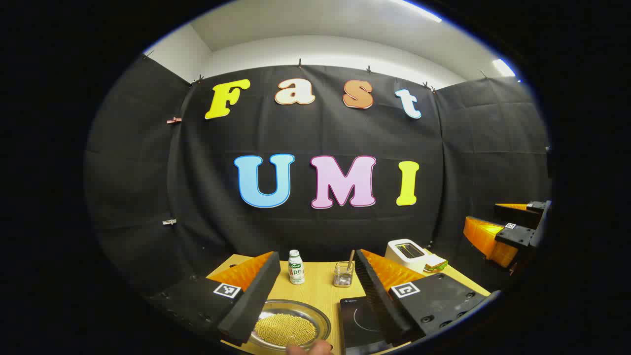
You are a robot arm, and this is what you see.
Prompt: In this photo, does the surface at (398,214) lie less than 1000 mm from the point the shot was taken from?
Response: Yes.

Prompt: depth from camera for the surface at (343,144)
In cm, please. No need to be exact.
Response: Approximately 84 cm.

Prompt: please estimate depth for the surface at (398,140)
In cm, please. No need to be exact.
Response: Approximately 85 cm.

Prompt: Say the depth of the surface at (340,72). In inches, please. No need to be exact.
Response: Approximately 33 in.

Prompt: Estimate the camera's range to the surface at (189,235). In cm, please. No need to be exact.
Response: Approximately 72 cm.

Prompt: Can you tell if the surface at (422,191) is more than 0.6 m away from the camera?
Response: Yes.

